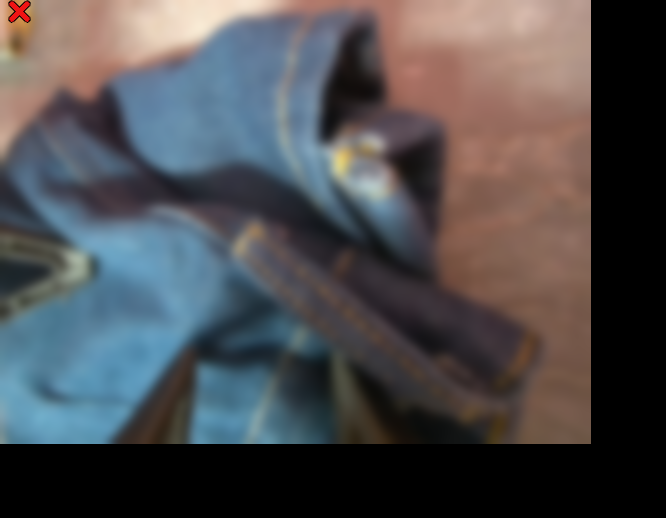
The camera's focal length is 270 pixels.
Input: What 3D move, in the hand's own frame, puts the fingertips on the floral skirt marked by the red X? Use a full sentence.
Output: The TCP reaches the floral skirt marked by the red X after a tool-frame translation of 23.8 centimeters to the left, 12.6 centimeters up and 26.8 centimeters forward.
